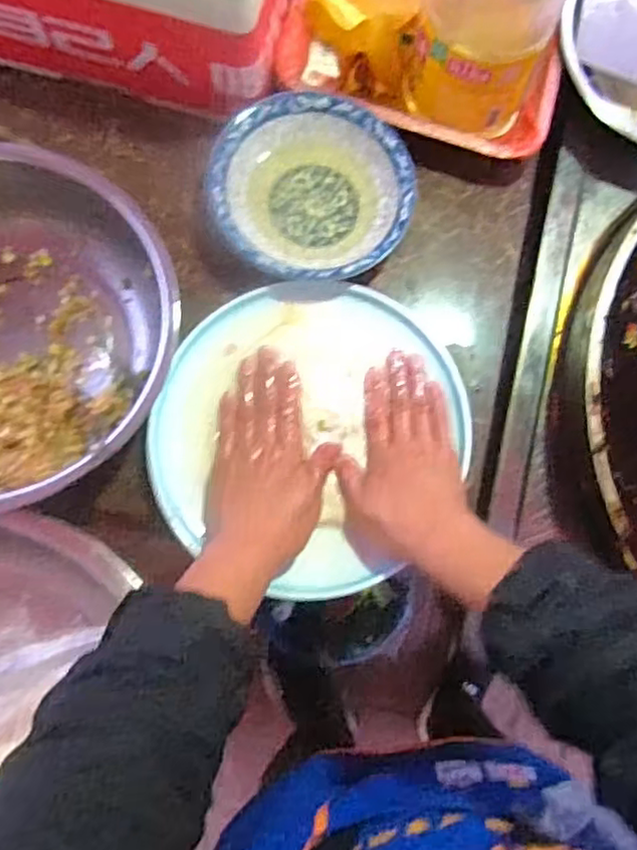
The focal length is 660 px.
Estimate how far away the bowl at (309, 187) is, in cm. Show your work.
Edges: (202, 185), (416, 185)
Actual span ≈ 18.9 cm
Apparent span = 416 − 202 = 214 px
Depth = focal length × actual span / apparent span = 660 × 18.9 / 214 = 58.3 cm
